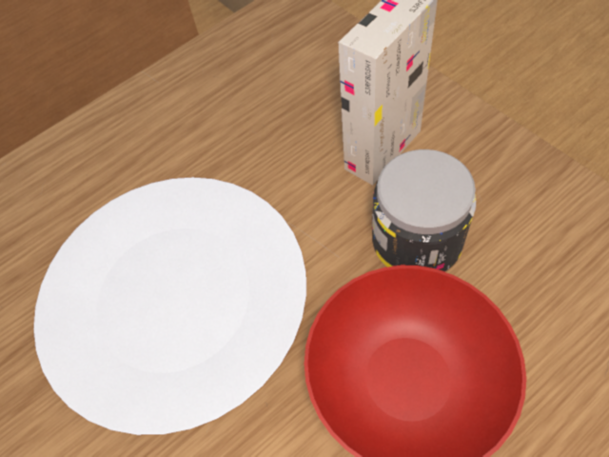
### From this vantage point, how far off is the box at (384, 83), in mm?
489

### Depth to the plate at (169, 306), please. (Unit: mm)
544

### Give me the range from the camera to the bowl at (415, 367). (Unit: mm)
492

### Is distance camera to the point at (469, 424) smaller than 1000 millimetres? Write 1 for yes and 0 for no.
1

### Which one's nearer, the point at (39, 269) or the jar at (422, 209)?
jar at (422, 209)

